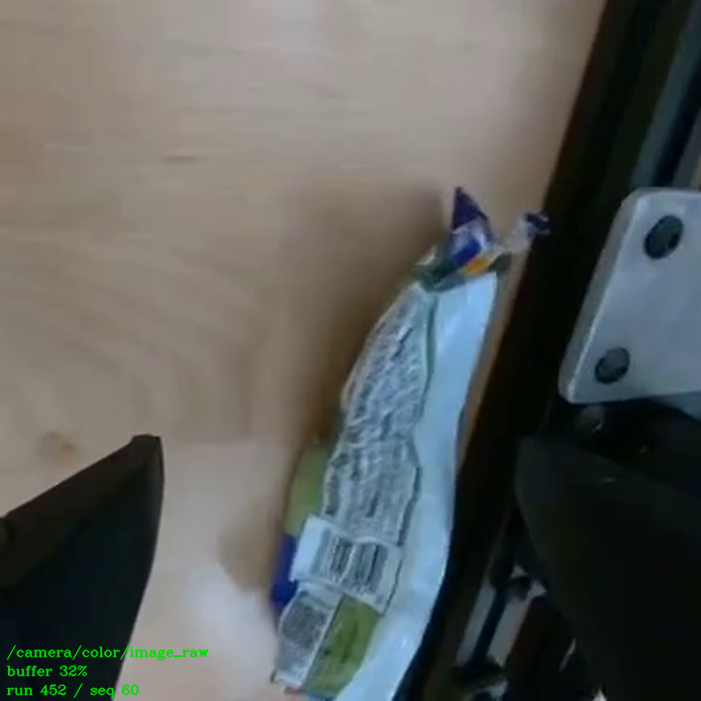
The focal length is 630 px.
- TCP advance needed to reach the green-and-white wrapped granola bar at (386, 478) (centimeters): 3
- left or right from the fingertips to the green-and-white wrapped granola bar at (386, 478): right
